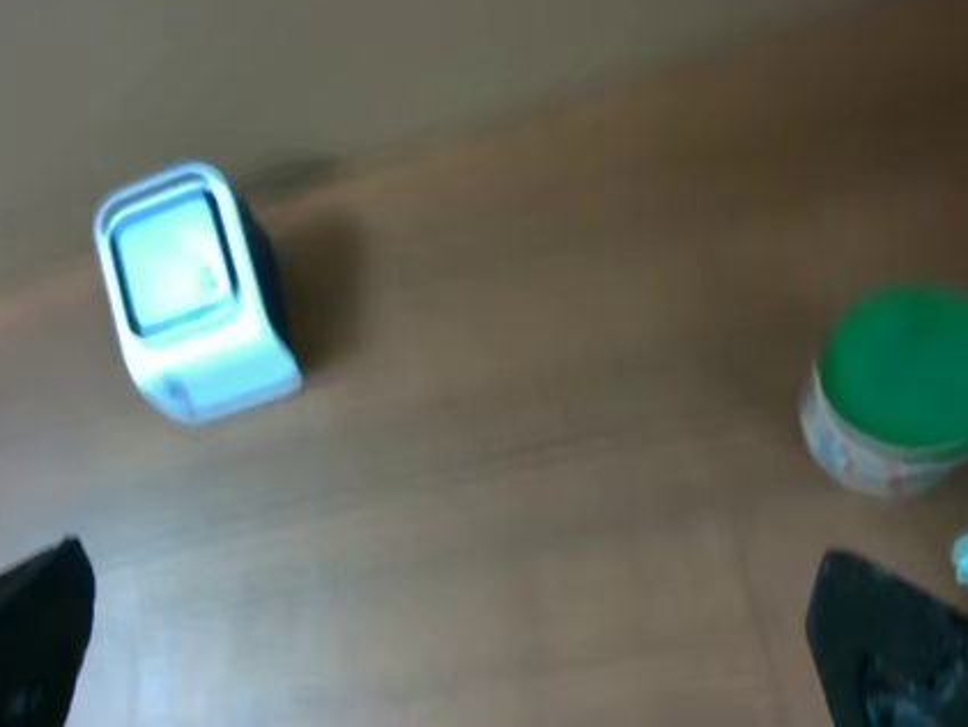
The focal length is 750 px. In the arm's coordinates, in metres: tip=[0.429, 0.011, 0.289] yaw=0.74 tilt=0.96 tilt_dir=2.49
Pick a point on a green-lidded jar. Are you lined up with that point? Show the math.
Green-lidded jar: at (909, 401)
Spot straight below the gripper: (604, 690)
Error right in the picture ≈ 0.132 m
Error up in the picture ≈ 0.097 m
Picture right, in the arm's axes = (cos(yaw), sin(yaw)) = (cos(0.74), sin(0.74)) = (0.738, 0.674)
Picture up, in the arm's axes = (-sin(yaw), cos(yaw)) = (-0.674, 0.738)
Move = error right * picture right + error up * picture up = 0.132 * (0.738, 0.674) + 0.097 * (-0.674, 0.738) = (0.032, 0.161) m
Goal = tip + move = (0.429, 0.011) + (0.032, 0.161) = (0.461, 0.172) m
Length of the move = sqrt(0.032^2 + 0.161^2) = 0.164 m
Lined up (within 0.02 m)? 0.164 >= 0.02, so no
